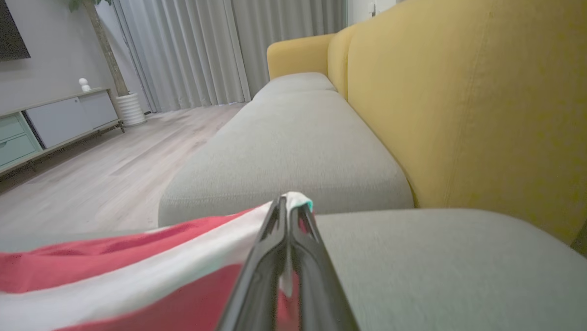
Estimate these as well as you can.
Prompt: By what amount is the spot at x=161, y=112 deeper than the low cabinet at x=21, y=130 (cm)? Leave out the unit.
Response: 192.3

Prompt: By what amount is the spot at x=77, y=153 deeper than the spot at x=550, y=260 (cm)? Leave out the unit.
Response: 195.3

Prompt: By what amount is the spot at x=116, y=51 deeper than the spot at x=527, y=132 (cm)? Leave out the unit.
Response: 271.9

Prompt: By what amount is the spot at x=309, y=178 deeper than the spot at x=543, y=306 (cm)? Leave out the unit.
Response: 32.2

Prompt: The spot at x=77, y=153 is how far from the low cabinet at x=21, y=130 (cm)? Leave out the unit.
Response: 54.4

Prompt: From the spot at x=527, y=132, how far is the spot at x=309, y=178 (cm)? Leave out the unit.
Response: 35.9

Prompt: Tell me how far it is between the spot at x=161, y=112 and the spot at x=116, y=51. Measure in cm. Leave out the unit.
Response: 89.6

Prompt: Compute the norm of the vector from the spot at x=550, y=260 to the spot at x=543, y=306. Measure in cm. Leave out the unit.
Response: 7.8

